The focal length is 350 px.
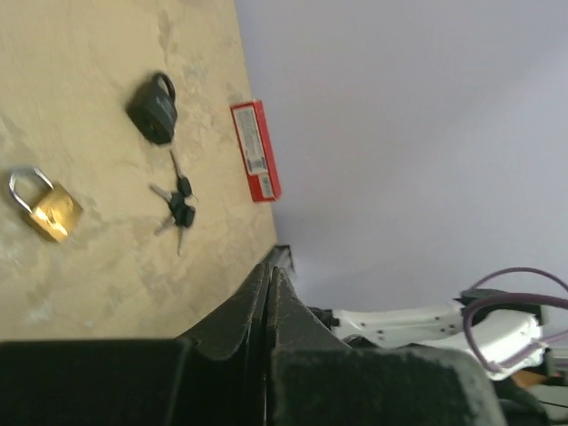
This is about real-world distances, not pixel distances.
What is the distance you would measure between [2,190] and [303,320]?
257mm

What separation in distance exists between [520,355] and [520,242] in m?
0.41

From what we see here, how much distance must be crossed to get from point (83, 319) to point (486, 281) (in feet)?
2.51

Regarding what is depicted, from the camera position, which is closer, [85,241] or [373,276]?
[85,241]

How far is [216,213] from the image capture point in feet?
1.77

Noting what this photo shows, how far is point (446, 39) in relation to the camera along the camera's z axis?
67.1cm

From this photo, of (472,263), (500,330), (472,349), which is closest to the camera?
(472,349)

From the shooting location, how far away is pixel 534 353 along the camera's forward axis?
415mm

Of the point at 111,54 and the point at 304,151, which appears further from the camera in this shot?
the point at 304,151

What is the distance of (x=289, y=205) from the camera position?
0.84m

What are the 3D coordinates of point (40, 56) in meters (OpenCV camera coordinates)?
(-0.194, -0.124, 0.282)

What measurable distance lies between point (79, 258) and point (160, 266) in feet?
0.36

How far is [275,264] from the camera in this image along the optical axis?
0.77 metres

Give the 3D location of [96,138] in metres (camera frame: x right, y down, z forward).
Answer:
(-0.174, -0.069, 0.328)

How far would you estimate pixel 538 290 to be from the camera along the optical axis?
2.461ft

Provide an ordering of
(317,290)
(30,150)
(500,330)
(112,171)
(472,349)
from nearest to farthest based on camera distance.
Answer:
(30,150) → (112,171) → (472,349) → (500,330) → (317,290)

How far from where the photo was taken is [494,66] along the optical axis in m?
0.66

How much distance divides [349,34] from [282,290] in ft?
2.38

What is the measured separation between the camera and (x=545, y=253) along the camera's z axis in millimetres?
723

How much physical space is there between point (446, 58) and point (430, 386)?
0.78 metres

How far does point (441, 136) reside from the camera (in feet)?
2.35

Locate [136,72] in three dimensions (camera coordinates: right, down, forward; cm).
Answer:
(-16.4, -15.6, 39.2)

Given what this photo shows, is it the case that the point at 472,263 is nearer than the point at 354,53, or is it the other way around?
the point at 354,53
